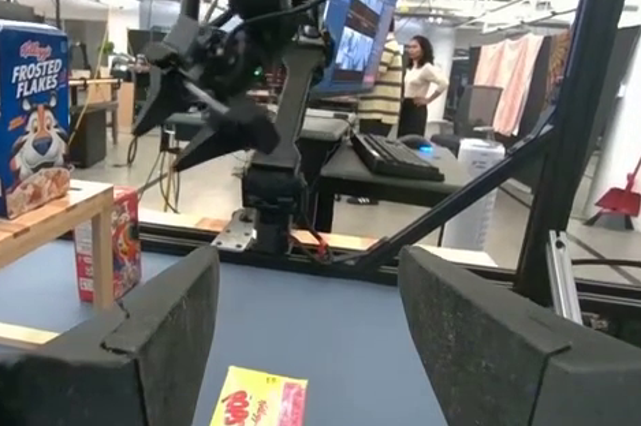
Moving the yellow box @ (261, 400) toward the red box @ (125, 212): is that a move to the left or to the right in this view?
left

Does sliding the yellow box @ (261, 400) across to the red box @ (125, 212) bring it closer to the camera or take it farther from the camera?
farther

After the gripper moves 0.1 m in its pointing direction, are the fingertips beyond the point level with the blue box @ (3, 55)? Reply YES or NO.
NO

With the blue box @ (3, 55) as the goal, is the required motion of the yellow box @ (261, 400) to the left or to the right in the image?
left

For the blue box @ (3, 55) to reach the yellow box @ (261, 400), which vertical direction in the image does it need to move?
down

